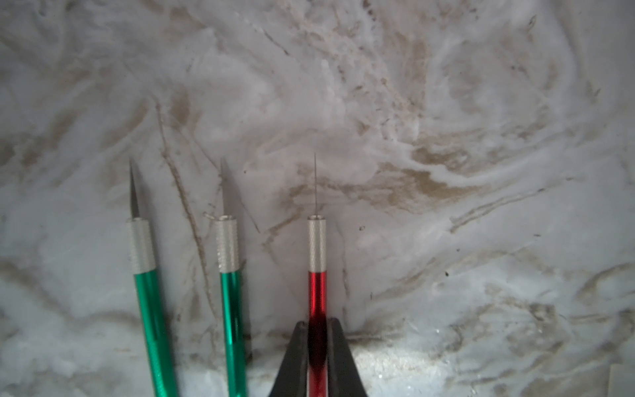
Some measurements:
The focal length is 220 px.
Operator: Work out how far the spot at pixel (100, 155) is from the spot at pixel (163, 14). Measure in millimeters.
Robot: approx. 61 mm
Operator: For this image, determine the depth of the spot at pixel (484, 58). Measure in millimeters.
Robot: approx. 90 mm
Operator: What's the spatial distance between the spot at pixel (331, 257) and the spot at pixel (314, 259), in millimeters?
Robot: approx. 8 mm
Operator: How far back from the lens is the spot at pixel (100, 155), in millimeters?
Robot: approx. 95 mm
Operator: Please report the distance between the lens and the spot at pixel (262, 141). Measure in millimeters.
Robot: approx. 93 mm
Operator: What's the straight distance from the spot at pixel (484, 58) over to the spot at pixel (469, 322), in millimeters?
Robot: approx. 103 mm
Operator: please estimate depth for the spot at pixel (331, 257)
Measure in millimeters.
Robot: approx. 95 mm
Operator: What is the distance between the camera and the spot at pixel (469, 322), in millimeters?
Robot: approx. 96 mm
